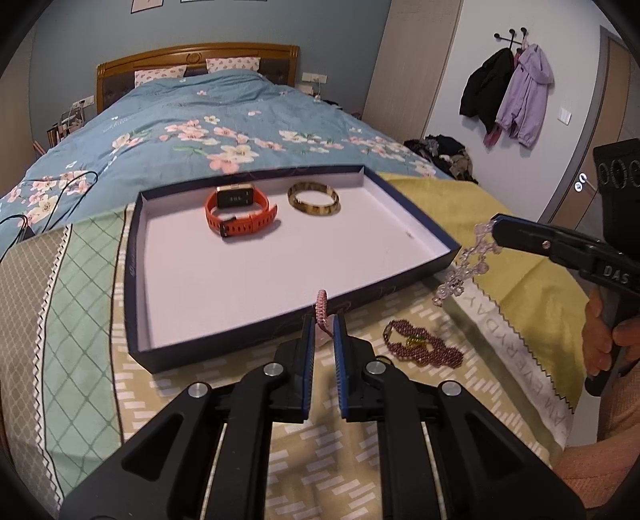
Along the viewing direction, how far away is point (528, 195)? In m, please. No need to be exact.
1.11
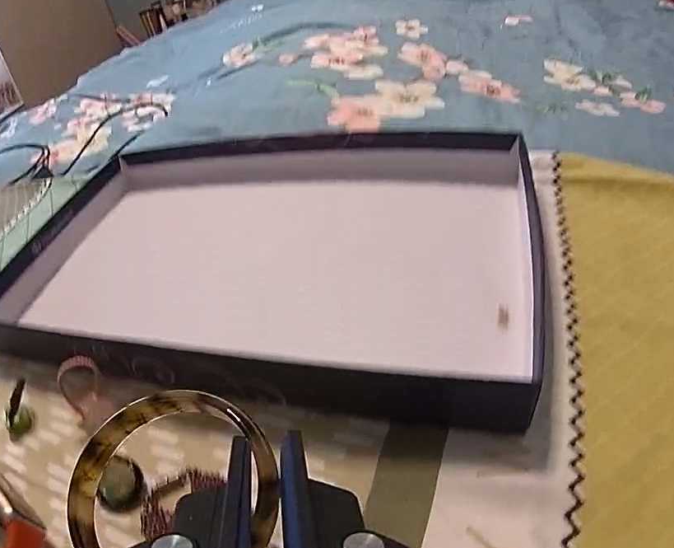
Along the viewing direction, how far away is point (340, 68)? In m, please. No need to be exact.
0.65
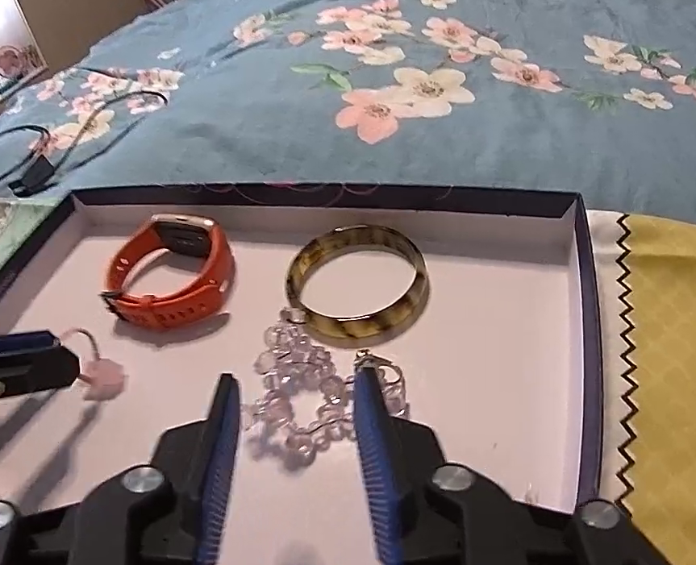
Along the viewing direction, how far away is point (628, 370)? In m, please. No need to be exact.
0.17
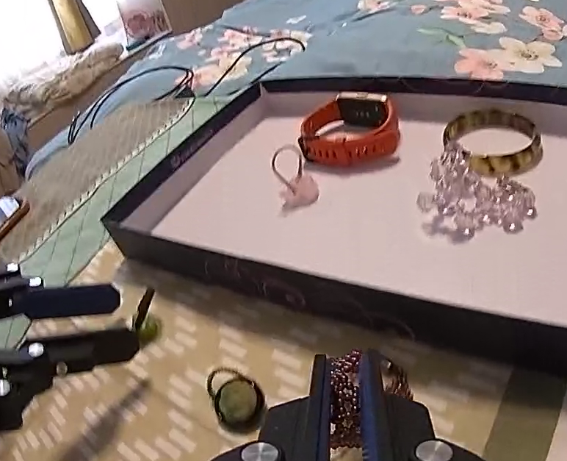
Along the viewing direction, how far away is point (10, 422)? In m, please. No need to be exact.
0.14
